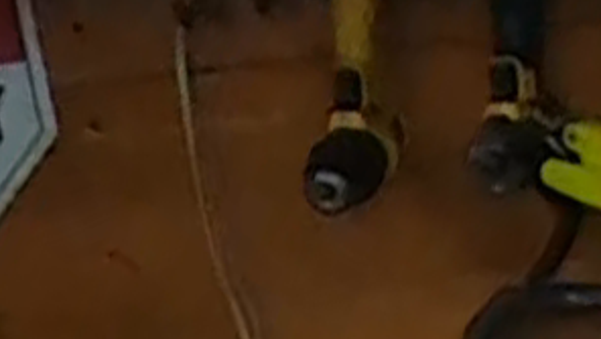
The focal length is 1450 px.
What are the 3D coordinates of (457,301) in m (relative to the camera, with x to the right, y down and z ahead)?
(0.111, 0.093, 1.020)

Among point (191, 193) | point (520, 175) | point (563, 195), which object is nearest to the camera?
point (563, 195)

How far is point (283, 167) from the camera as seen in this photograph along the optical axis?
97.0 centimetres

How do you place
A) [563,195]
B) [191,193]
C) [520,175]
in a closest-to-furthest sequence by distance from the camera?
[563,195] < [520,175] < [191,193]

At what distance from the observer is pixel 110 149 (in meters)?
1.051

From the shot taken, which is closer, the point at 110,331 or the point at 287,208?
the point at 287,208

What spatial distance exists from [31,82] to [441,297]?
13.61 inches

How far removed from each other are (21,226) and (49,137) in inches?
3.30

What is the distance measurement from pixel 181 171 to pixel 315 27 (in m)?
0.146

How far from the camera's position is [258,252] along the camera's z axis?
1.043m

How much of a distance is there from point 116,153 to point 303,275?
0.163m

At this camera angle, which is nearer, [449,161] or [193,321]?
[449,161]

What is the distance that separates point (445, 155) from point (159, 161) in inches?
8.47

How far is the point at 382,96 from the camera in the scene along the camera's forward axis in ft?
3.253

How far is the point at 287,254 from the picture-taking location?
1.029 m

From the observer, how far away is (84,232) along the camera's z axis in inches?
43.60

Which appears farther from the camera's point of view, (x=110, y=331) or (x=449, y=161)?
(x=110, y=331)

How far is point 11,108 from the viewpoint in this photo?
1.095 m

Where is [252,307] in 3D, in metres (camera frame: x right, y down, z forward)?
(-0.036, 0.104, 1.087)

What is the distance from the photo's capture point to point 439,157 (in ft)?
3.221

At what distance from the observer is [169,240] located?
3.527 ft

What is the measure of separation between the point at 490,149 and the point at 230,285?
242 mm

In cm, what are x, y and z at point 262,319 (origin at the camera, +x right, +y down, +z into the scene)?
(-2.8, 11.4, 109.1)
